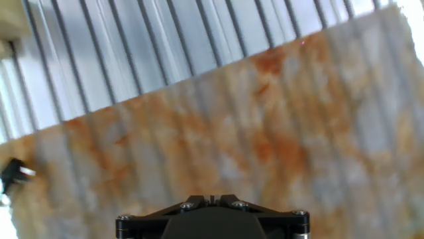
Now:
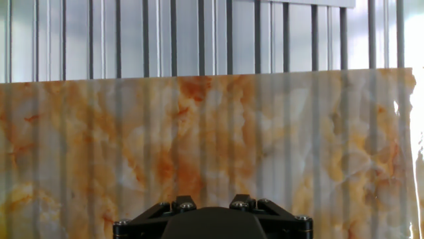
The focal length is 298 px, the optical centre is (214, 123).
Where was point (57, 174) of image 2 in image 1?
[163, 186]
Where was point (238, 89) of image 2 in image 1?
[311, 49]
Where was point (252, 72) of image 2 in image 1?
[319, 29]
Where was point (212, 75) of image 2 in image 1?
[282, 43]
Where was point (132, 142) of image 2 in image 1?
[225, 133]
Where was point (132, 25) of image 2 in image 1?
[190, 21]
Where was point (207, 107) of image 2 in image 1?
[287, 77]
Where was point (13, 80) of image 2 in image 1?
[91, 109]
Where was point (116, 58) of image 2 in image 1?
[184, 57]
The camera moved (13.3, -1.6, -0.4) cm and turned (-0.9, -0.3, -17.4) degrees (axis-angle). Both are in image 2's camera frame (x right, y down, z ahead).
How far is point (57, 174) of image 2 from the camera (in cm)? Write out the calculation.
Same point in image 1: (163, 186)
Lens distortion: small
Corrected for the turn = (163, 186) rotated by (0.9, 0.3, 17.4) degrees = (149, 163)
Parallax in x = 149 - 57 = 92 px
Pixels from centre = 149 - 214 = -65 px
Depth = (focal length · move right - pixels from centre · move ahead) / parallax = (298 · 13.3 - (-65) · (-0.4)) / 92 = (3963.4 - 26) / 92 = 3937.4 / 92 = 42.8 cm
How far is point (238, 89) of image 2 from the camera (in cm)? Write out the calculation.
Same point in image 1: (311, 49)
Lens distortion: small
Corrected for the turn = (311, 49) rotated by (0.9, 0.3, 17.4) degrees = (332, 77)
Parallax in x = 332 - 238 = 94 px
Pixels from centre = 332 - 214 = 118 px
Depth = (focal length · move right - pixels from centre · move ahead) / parallax = (298 · 13.3 - 118 · (-0.4)) / 94 = (3963.4 - (-47.2)) / 94 = 4010.6 / 94 = 42.7 cm
